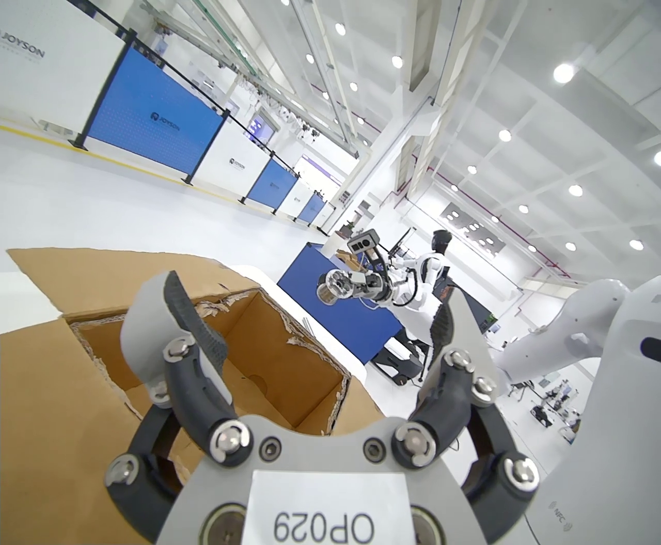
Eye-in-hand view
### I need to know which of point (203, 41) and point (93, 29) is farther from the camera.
point (203, 41)

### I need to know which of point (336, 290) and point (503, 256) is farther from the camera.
point (503, 256)

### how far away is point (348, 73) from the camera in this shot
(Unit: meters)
around 6.5 metres

